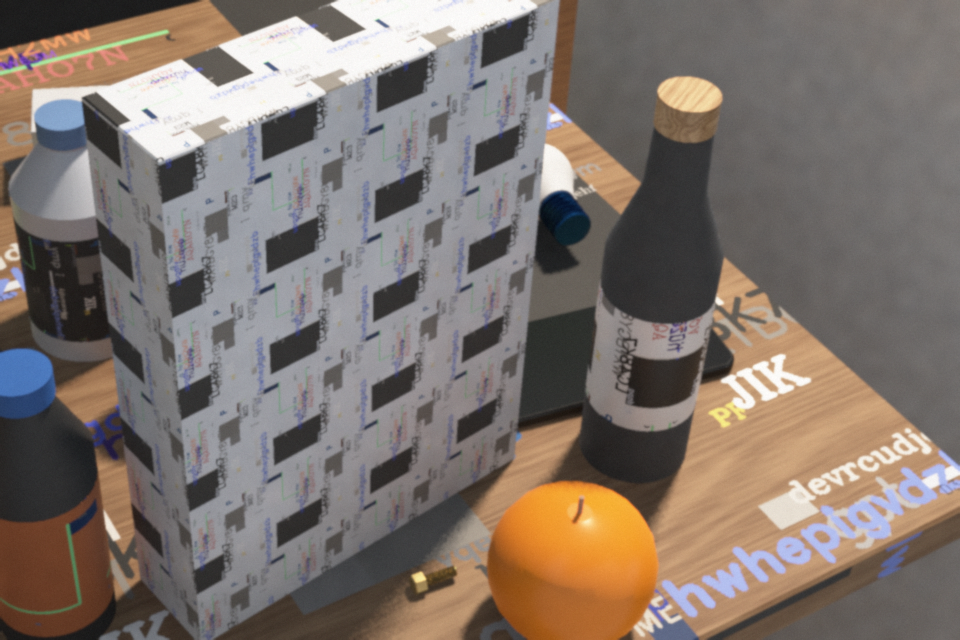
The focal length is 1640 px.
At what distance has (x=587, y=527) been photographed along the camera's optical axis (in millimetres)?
763

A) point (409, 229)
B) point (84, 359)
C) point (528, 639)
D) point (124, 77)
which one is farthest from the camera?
point (124, 77)

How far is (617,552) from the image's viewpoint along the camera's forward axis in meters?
0.760

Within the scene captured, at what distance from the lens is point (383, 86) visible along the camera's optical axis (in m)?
0.666

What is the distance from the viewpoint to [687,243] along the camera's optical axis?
2.603ft

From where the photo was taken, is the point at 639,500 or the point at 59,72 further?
the point at 59,72

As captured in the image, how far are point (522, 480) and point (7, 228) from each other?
0.378 m

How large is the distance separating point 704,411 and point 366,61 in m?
0.360

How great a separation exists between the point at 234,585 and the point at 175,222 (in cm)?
22.6

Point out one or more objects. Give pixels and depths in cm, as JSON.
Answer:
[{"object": "bottle", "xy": [61, 238], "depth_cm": 88.1}]

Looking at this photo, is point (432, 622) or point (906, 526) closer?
point (432, 622)

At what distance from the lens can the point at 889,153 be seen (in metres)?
1.192

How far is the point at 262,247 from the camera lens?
66.8cm

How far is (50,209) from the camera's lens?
0.872 m

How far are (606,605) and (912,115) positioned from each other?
1.798 ft

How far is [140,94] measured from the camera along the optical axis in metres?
0.637

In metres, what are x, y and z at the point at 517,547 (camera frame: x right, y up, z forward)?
(0.018, -0.107, 0.766)

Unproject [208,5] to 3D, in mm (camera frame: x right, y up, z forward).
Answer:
(-207, 240, 1247)
